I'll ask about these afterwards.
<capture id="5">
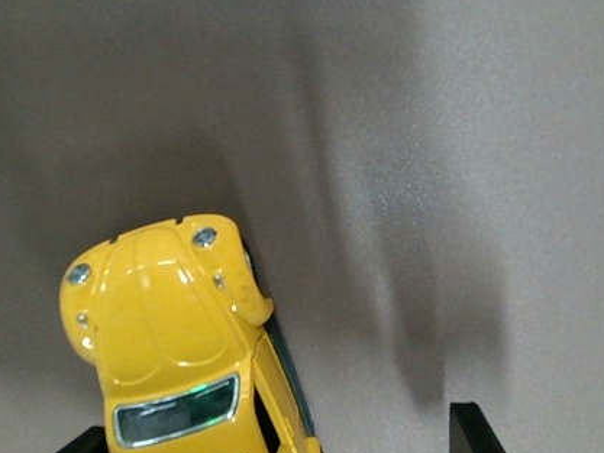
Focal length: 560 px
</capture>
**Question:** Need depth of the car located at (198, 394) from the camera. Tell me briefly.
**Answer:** Estimated at 12.4 centimeters.

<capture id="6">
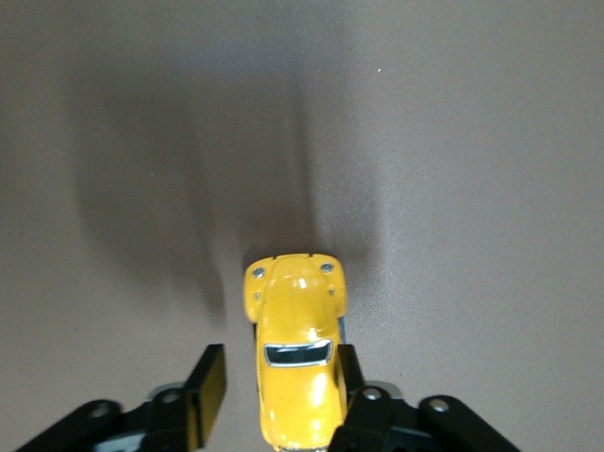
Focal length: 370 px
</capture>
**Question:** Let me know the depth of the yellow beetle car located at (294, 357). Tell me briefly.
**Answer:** Maybe 14.6 centimeters.

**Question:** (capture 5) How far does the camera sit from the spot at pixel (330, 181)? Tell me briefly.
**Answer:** Maybe 13.7 centimeters.

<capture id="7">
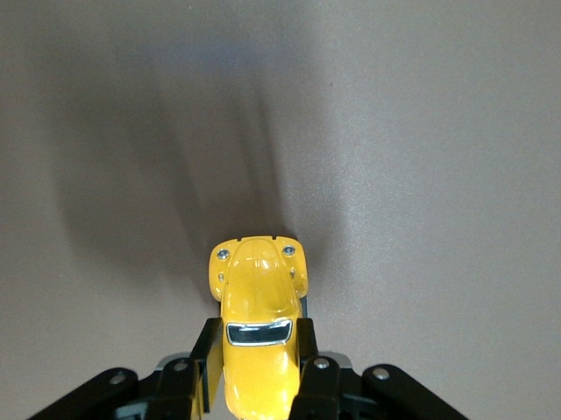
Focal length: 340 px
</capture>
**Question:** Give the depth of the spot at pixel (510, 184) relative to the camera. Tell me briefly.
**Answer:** About 16.3 centimeters from the camera.

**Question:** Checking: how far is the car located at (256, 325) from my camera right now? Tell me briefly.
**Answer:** 13.9 centimeters from the camera.

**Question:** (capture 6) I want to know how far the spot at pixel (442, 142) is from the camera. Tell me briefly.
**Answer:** Roughly 16.3 centimeters from the viewpoint.

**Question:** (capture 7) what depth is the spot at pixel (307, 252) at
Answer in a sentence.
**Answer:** The camera is 17.1 centimeters from the spot at pixel (307, 252).

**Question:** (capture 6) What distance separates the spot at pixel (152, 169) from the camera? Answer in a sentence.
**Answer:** The camera is 16.7 centimeters from the spot at pixel (152, 169).

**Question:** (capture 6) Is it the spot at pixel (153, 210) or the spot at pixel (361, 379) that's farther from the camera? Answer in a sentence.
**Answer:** I think the spot at pixel (153, 210).

